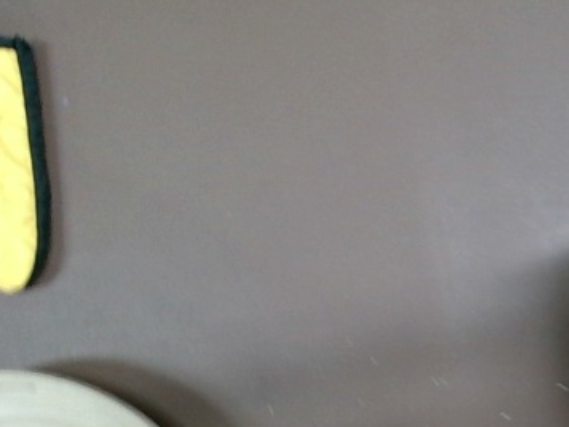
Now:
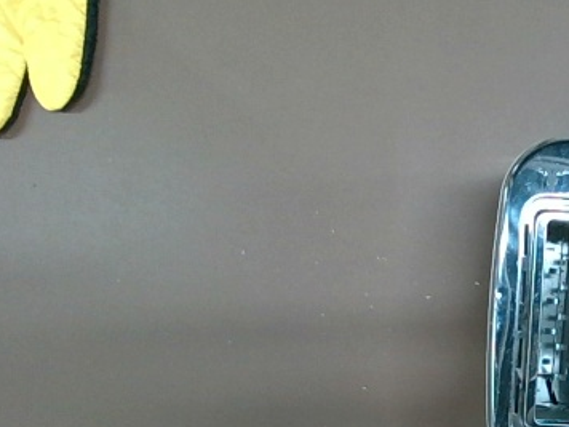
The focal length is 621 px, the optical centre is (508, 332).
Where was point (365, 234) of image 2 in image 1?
[413, 356]
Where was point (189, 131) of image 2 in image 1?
[179, 280]
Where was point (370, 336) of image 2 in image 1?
out of view
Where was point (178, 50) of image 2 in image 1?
[147, 186]
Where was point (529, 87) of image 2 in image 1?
out of view
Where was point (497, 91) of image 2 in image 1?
[540, 150]
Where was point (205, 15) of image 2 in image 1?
[171, 138]
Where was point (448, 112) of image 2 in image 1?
[485, 188]
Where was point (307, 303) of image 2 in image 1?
out of view
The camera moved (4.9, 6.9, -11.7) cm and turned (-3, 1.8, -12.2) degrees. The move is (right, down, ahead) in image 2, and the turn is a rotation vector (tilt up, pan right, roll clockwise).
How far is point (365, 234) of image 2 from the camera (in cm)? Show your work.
Match in image 1: (413, 356)
Lens distortion: small
Corrected for the turn = (413, 356) rotated by (3, -1.8, 12.2) degrees = (394, 301)
Disparity in y = 301 - 234 = 67 px
Pixels from centre = 301 - 332 = -31 px
Depth = (focal length × move down - pixels from centre × move ahead) / disparity = (621 × 6.9 - (-31) × (-11.7)) / 67 = (4284.9 - 362.7) / 67 = 3922.2 / 67 = 58.5 cm
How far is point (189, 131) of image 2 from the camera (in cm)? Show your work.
Match in image 1: (179, 280)
Lens distortion: small
Corrected for the turn = (179, 280) rotated by (3, -1.8, 12.2) degrees = (173, 174)
Disparity in y = 174 - 131 = 43 px
Pixels from centre = 174 - 332 = -158 px
Depth = (focal length × move down - pixels from centre × move ahead) / disparity = (621 × 6.9 - (-158) × (-11.7)) / 43 = (4284.9 - 1848.6) / 43 = 2436.3 / 43 = 56.7 cm
